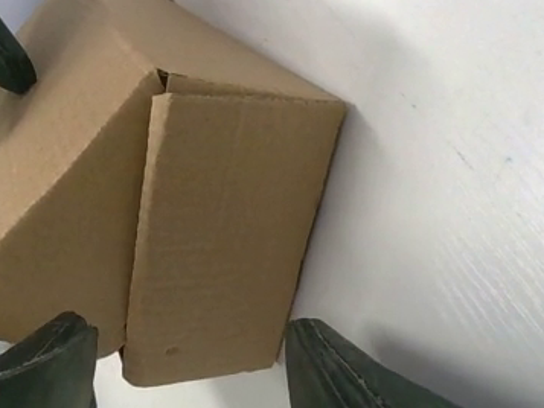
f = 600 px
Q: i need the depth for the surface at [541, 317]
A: about 11.3 centimetres
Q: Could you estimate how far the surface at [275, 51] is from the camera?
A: about 20.0 centimetres
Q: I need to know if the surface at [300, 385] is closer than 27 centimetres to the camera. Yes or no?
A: yes
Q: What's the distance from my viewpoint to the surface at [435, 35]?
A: about 13.7 centimetres
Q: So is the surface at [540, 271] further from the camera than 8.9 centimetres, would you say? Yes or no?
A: yes
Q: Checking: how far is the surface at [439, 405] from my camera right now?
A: about 8.7 centimetres
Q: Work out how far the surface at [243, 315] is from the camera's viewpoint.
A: about 17.6 centimetres
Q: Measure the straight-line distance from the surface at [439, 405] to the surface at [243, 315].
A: about 9.5 centimetres
